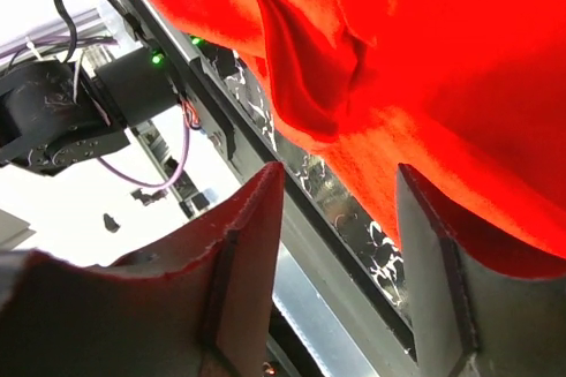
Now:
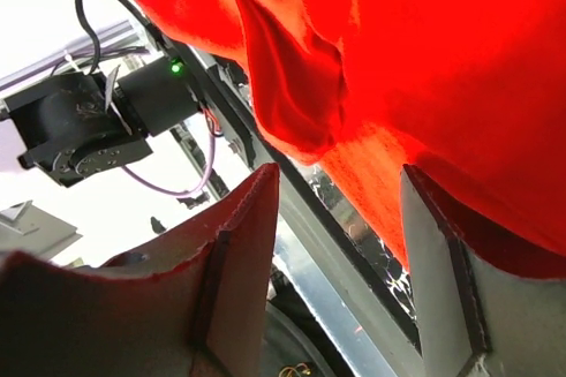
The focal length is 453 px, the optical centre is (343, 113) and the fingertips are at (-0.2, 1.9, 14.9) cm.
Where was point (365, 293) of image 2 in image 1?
[345, 282]
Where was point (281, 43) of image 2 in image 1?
[298, 38]
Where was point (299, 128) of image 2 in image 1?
[311, 118]
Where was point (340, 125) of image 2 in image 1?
[346, 116]
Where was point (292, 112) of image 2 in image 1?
[305, 103]
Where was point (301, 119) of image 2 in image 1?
[314, 110]
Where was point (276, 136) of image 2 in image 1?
[290, 125]
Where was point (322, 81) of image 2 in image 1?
[335, 74]
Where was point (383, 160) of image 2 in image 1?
[387, 151]
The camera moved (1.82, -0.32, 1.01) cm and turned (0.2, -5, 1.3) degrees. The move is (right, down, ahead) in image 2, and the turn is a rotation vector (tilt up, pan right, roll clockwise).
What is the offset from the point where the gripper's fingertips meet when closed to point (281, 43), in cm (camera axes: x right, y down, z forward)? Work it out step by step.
In image 1: (298, 38)
Lens distortion: small
Corrected for the turn = (298, 38) rotated by (-0.2, 5, -1.3) degrees = (336, 41)
Disparity in x = 336 − 281 = 55 px
Pixels from centre = 336 − 343 = -7 px
Depth = (focal length × move right − pixels from centre × move ahead) / disparity = (453 × 1.82 − (-7) × 1.01) / 55 = (824.46 − (-7.07)) / 55 = 831.53 / 55 = 15.1 cm
Right of the camera = (x − centre x) × depth / focal length = (281 − 343) × 15.1 / 453 = -2.1 cm
Down from the camera = (y − centre y) × depth / focal length = (43 − 113) × 15.1 / 453 = -2.3 cm
Offset = (right, down, depth) − fingertips = (-2.1, -2.3, 15.1) − (-0.2, 1.9, 14.9) = (-1.9, -4.2, 0.2) cm
Between the fingers? no
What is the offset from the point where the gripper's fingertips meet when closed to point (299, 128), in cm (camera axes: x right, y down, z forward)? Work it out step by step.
In image 1: (311, 118)
Lens distortion: small
Corrected for the turn = (311, 118) rotated by (-0.2, 5, -1.3) degrees = (351, 120)
Disparity in x = 351 − 299 = 52 px
Pixels from centre = 351 − 343 = 8 px
Depth = (focal length × move right − pixels from centre × move ahead) / disparity = (453 × 1.82 − 8 × 1.01) / 52 = (824.46 − 8.08) / 52 = 816.38 / 52 = 15.7 cm
Right of the camera = (x − centre x) × depth / focal length = (299 − 343) × 15.7 / 453 = -1.5 cm
Down from the camera = (y − centre y) × depth / focal length = (128 − 113) × 15.7 / 453 = 0.5 cm
Offset = (right, down, depth) − fingertips = (-1.5, 0.5, 15.7) − (-0.2, 1.9, 14.9) = (-1.3, -1.4, 0.8) cm
Between the fingers? no
